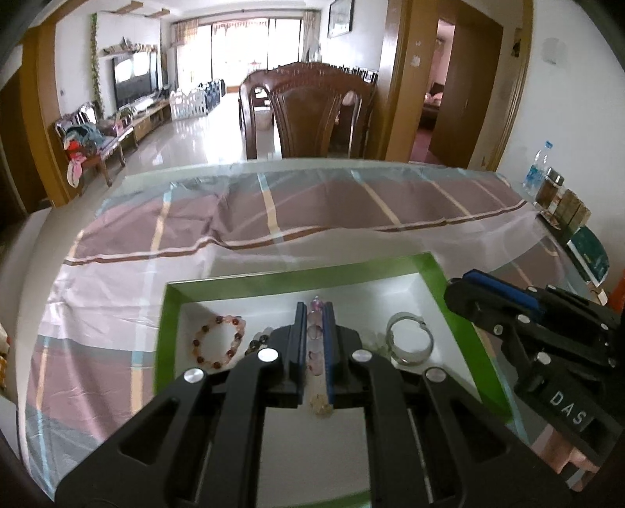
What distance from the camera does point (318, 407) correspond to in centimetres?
18.8

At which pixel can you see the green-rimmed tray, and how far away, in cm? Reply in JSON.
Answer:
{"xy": [166, 328], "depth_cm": 16.9}

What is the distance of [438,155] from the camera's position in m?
2.826

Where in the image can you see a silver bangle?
(410,344)

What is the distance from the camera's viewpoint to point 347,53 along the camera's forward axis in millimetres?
2575

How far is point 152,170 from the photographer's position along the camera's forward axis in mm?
2083

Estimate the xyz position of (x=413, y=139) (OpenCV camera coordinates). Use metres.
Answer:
(0.952, -1.024, 1.963)

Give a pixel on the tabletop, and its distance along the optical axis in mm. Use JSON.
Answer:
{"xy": [117, 274], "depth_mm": 267}

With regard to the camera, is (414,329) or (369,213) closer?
(414,329)

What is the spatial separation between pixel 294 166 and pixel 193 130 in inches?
134.00

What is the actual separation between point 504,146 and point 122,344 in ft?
4.683

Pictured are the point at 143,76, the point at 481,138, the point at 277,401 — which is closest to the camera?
the point at 277,401

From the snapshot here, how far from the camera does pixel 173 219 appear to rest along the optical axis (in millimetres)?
360

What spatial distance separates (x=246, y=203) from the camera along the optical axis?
399 millimetres

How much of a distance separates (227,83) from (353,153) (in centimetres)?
518.1

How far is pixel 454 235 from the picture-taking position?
1.251ft

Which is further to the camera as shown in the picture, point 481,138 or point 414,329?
point 481,138

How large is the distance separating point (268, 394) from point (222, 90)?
5.702m

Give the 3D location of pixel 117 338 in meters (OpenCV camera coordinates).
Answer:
(-0.237, 0.111, 0.203)

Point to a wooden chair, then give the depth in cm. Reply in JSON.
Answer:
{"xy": [309, 113], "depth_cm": 73.1}

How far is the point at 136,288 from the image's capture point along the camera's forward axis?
25.7 centimetres
